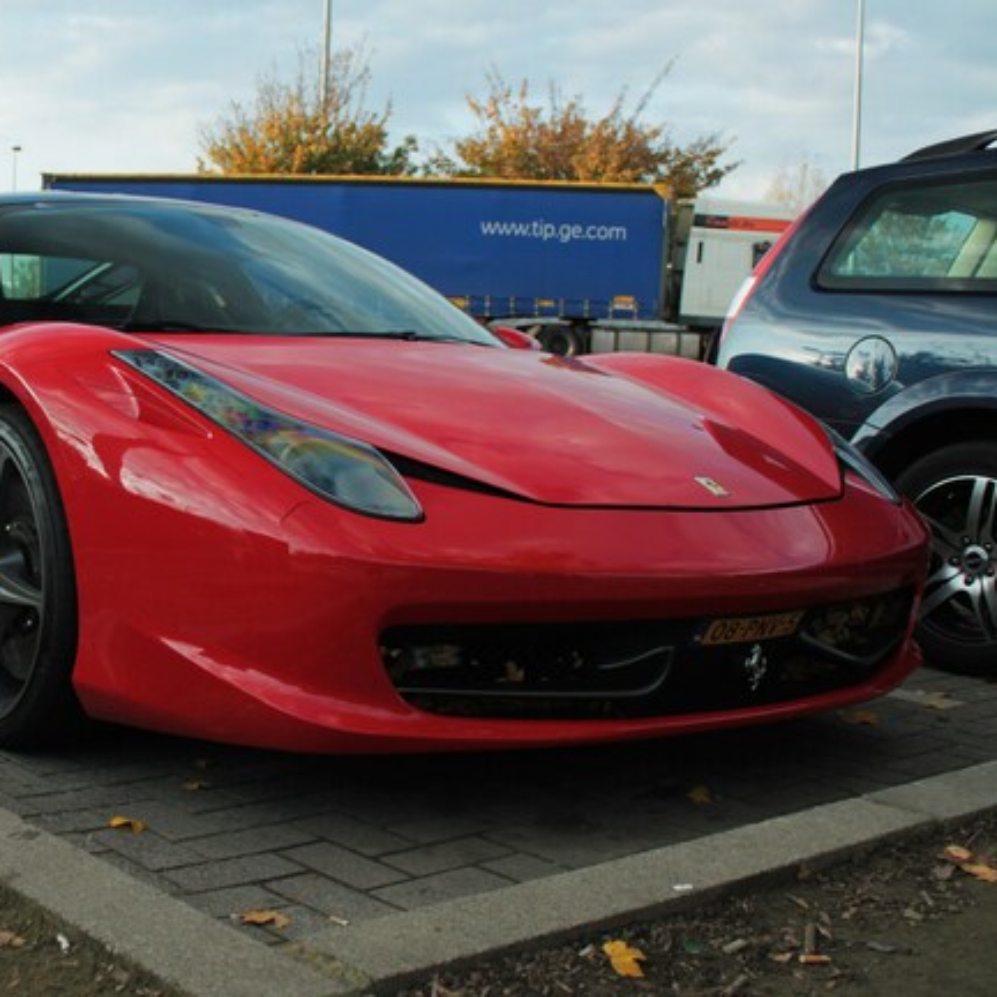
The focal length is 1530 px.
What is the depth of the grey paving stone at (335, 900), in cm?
260.7
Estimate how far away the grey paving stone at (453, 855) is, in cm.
284.0
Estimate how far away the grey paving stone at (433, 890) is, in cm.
267.7
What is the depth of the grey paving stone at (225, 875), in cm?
272.3
